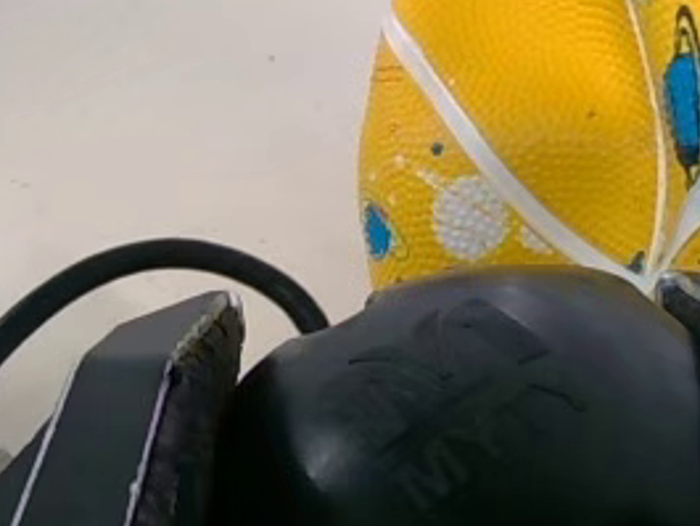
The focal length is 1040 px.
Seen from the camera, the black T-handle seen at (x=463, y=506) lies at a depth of 3 in.
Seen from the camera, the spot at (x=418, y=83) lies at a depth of 9 in.
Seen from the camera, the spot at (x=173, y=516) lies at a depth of 3 in.
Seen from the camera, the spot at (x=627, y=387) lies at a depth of 3 in.
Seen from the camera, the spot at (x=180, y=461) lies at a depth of 3 in.
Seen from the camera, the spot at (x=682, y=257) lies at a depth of 6 in.
